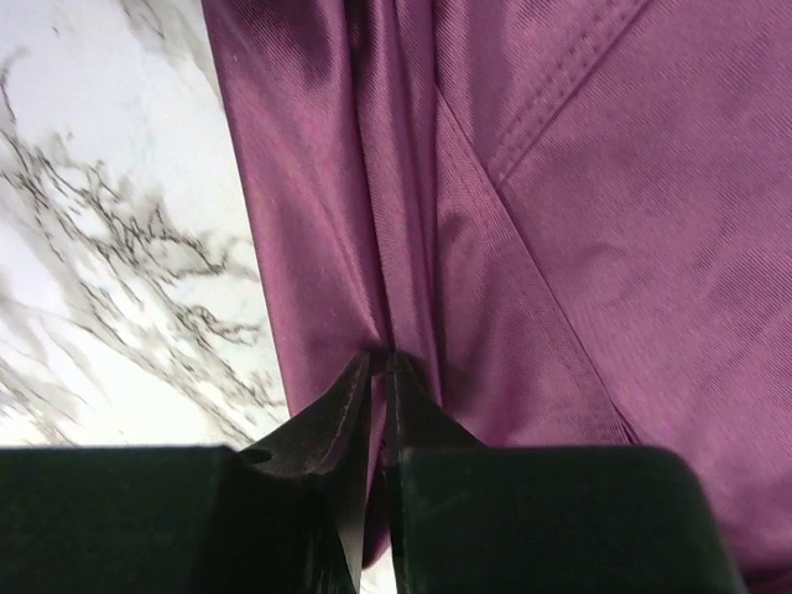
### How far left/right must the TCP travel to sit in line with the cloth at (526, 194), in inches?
right 1.5 in

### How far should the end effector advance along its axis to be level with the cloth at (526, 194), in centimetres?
1.7 cm

